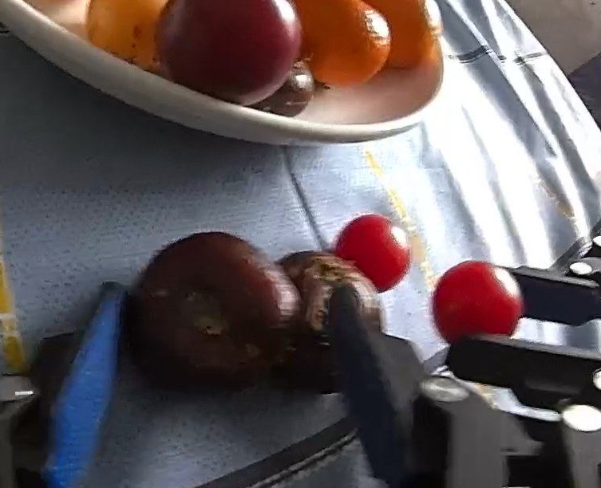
The estimated depth of the spot at pixel (519, 212) from the camera is 274 mm.
Measured in 3D, the distance from the spot at pixel (270, 30) to the spot at pixel (432, 454) is 104 mm.
The camera's distance to the spot at pixel (243, 211) comes out to 163 mm.
The range from the camera to the spot at pixel (311, 227) is 176 mm.
Out of the spot at pixel (527, 367) and the spot at pixel (409, 423), closest to the camera is the spot at pixel (409, 423).
